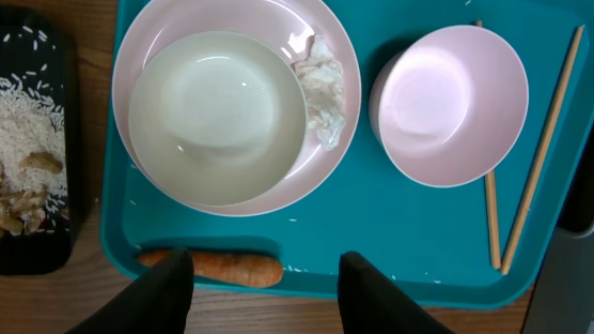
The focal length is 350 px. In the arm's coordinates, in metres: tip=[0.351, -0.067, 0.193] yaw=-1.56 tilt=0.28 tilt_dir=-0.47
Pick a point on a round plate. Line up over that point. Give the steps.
Round plate: pixel (243, 0)
Going straight down, the gripper lands at: (233, 135)
Offset right in the picture ≈ 0.007 m
Offset up in the picture ≈ 0.103 m
Picture right, in the arm's axes = (cos(yaw), sin(yaw)) = (cos(-1.56), sin(-1.56)) = (0.011, -1.000)
Picture up, in the arm's axes = (-sin(yaw), cos(yaw)) = (1.000, 0.011)
Move = offset right × picture right + offset up × picture up = 0.007 × (0.011, -1.000) + 0.103 × (1.000, 0.011) = (0.103, -0.006) m
Target = tip + move = (0.351, -0.067) + (0.103, -0.006) = (0.454, -0.073) m
Length of the move = √(0.103² + (-0.006)²) = 0.103 m
Lined up before moving (within 0.02 m)? 0.103 ≥ 0.02, so no
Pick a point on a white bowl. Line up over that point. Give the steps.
White bowl: pixel (217, 109)
Going straight down, the gripper lands at: (233, 135)
Offset right in the picture ≈ -0.013 m
Offset up in the picture ≈ 0.021 m
Picture right, in the arm's axes = (cos(yaw), sin(yaw)) = (cos(-1.56), sin(-1.56)) = (0.011, -1.000)
Picture up, in the arm's axes = (-sin(yaw), cos(yaw)) = (1.000, 0.011)
Move = offset right × picture right + offset up × picture up = -0.013 × (0.011, -1.000) + 0.021 × (1.000, 0.011) = (0.021, 0.013) m
Target = tip + move = (0.351, -0.067) + (0.021, 0.013) = (0.372, -0.054) m
Length of the move = √(0.021² + 0.013²) = 0.025 m
Lined up before moving (within 0.02 m)? 0.025 ≥ 0.02, so no
